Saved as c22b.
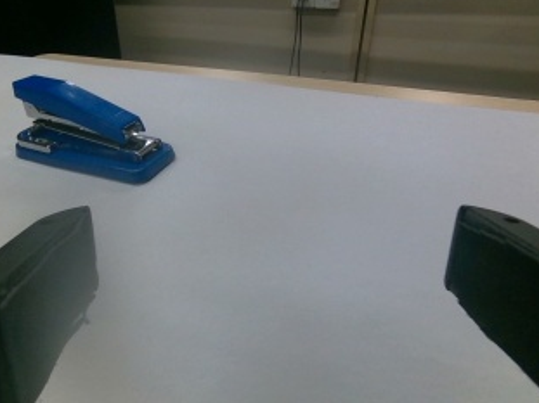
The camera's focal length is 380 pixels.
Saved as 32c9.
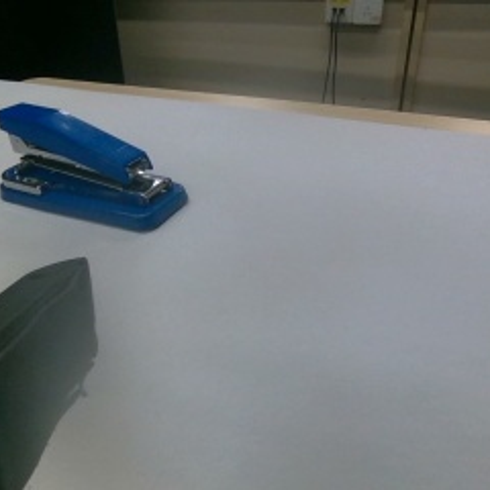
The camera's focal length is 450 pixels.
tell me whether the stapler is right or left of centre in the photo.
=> left
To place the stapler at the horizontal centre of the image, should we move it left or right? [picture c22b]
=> right
